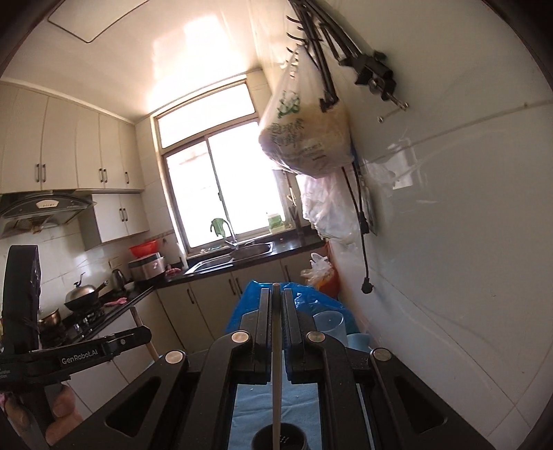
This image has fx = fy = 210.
The spot at x=334, y=189 lies at roughly 0.61m from the camera.
The spot at x=226, y=247 lies at roughly 2.07m from the camera.
The spot at x=194, y=164 lies at roughly 2.04m from the camera.
